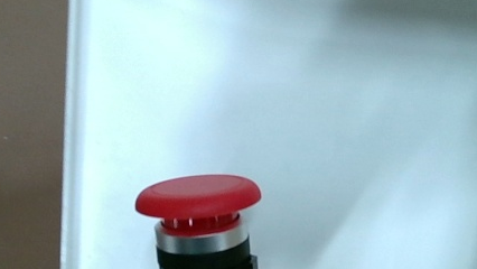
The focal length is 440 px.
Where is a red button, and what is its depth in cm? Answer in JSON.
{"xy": [197, 200], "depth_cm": 13.6}
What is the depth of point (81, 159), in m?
0.206
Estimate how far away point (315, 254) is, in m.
0.250
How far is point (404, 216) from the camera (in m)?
0.247
